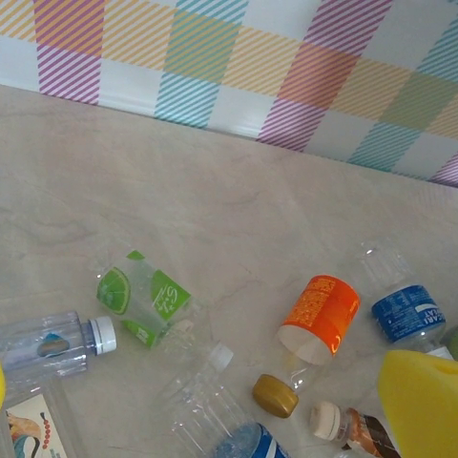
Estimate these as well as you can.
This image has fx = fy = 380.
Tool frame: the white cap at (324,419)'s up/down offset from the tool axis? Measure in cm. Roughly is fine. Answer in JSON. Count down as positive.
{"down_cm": 23}
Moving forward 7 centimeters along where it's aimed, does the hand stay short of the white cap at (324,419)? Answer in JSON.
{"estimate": true}
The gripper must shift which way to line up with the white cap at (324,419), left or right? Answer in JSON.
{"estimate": "right"}
